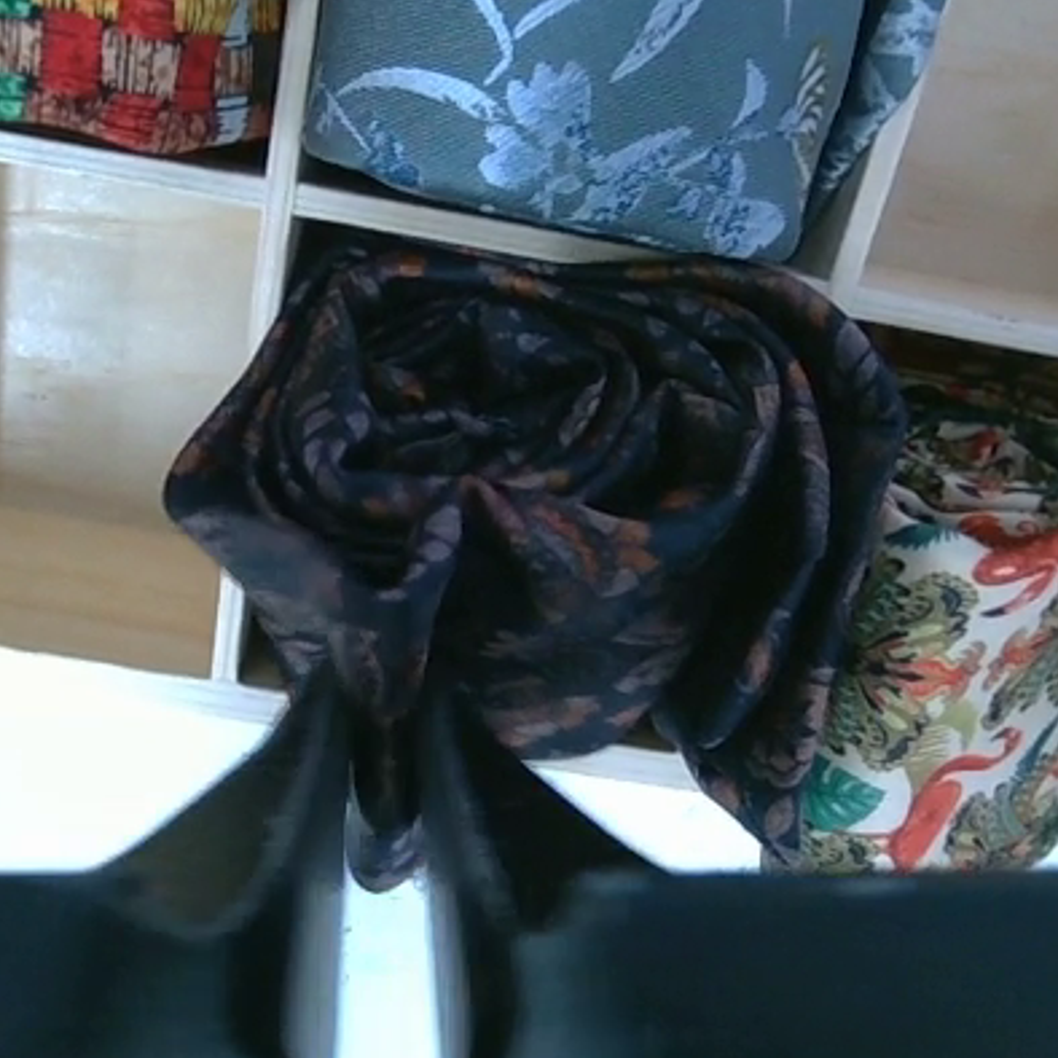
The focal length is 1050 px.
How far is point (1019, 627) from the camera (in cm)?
12.6
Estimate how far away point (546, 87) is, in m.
0.11
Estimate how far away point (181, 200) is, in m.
0.19
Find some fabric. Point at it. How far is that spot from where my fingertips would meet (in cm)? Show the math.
Where the fingertips would meet: at (384, 683), depth: about 14.9 cm
Fabric: at (651, 65), depth: about 10.6 cm
Ahead = object depth - fingertip depth = 10.6 - 14.9 = -4.3 cm
Right of the fingertips: about 2.8 cm
Down from the fingertips: about -6.9 cm
Straight-line distance = sqrt(ahead^2 + right^2 + down^2) = sqrt((-4.3)^2 + 2.8^2 + (-6.9)^2) = 8.6 cm
